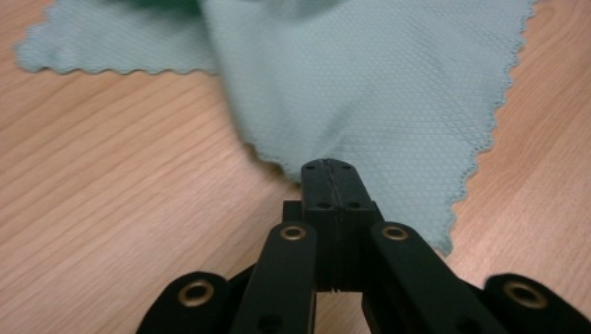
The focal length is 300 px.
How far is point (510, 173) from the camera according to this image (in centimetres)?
12.8

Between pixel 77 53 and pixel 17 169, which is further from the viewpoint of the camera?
pixel 77 53

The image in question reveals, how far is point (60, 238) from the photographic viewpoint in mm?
111

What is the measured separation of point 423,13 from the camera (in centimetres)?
16.4

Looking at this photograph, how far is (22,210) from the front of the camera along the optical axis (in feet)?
0.377

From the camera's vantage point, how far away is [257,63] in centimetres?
14.3

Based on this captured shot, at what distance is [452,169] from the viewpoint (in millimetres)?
127

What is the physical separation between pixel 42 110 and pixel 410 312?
16.3 centimetres

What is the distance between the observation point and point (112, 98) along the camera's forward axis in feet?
0.447

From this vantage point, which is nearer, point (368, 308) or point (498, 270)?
point (368, 308)

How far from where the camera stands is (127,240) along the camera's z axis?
11.2cm

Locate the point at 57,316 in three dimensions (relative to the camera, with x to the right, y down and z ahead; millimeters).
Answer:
(-80, 50, 101)

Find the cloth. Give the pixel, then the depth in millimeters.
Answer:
[377,84], 144 millimeters

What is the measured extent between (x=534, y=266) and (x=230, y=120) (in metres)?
0.134

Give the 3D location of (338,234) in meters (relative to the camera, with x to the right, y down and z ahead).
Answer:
(0.011, 0.017, 0.076)

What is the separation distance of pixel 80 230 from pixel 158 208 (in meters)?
0.029

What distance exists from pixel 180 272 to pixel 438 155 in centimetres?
11.3
